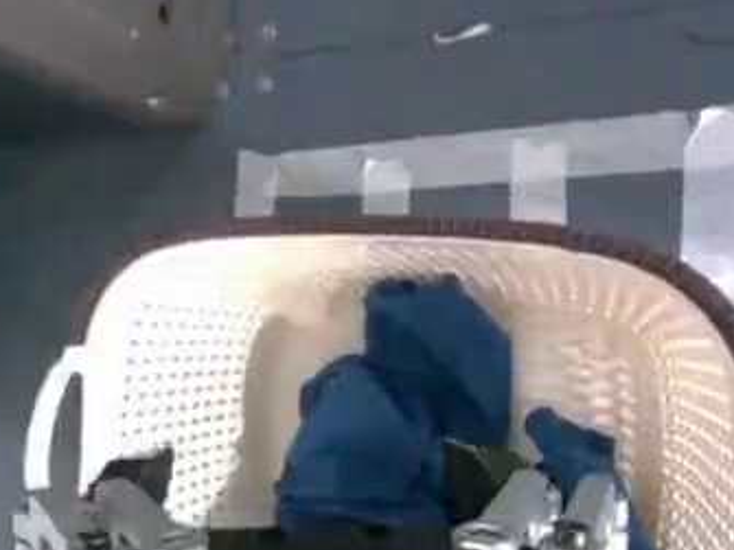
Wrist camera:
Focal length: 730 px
- estimated depth of the spot at (710, 242): 22in
- estimated depth of the spot at (689, 182): 22in
- estimated depth of the spot at (463, 150): 24in
- estimated depth of the spot at (90, 259): 29in
- estimated depth of the spot at (529, 204): 24in
- estimated depth of the spot at (684, 200): 22in
- depth at the spot at (445, 185): 24in
